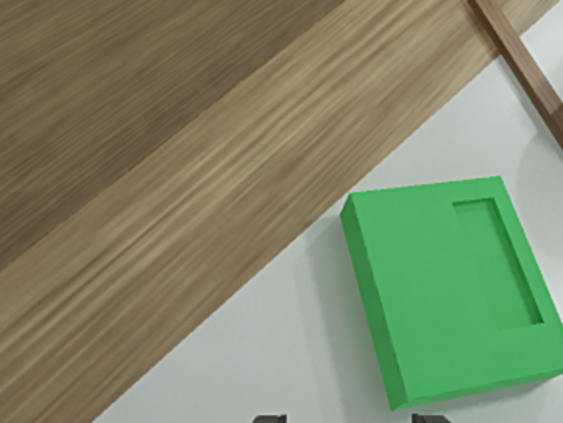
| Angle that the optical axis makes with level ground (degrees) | 62 deg |
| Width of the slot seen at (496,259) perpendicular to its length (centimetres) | 1.8 cm |
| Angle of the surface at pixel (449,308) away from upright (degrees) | 90 deg |
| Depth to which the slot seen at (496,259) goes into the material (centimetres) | 0.3 cm |
